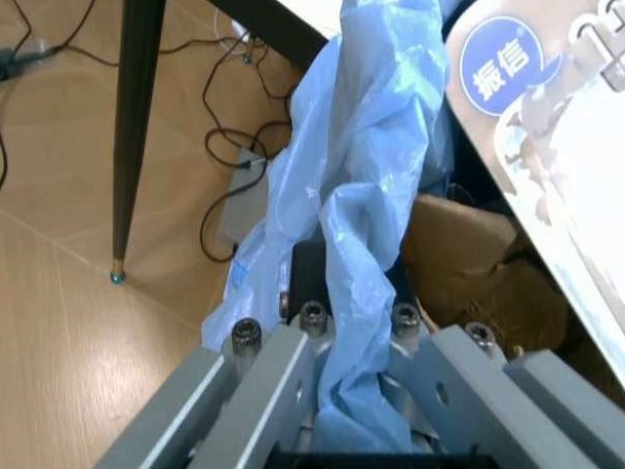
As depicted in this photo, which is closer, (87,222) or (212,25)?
(87,222)

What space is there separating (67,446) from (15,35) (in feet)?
2.885

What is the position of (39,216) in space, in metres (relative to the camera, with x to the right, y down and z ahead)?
(-0.676, -0.034, 0.819)

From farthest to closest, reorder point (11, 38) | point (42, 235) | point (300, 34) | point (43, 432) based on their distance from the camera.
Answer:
1. point (11, 38)
2. point (42, 235)
3. point (43, 432)
4. point (300, 34)

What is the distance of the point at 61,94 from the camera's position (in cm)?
94.5

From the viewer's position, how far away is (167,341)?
2.714ft

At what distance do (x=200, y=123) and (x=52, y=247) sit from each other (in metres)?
0.485

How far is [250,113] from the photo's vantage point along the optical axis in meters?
1.171

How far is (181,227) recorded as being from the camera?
0.938 metres

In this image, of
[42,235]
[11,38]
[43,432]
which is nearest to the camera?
[43,432]

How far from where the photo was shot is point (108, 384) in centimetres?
75.3

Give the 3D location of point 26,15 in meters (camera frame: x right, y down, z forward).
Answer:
(-0.854, -0.489, 0.988)

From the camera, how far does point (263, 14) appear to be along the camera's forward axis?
0.909ft

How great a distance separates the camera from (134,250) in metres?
0.873

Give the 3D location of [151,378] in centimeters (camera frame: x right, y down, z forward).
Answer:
(-38.1, 25.6, 78.6)

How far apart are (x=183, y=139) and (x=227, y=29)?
1.431 feet

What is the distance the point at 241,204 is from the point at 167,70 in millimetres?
454

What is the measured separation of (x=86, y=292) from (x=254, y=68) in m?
0.800

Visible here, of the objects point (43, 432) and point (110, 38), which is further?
point (110, 38)

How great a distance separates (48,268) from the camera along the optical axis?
2.584 feet

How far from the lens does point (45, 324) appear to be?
29.47 inches

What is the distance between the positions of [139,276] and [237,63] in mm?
693
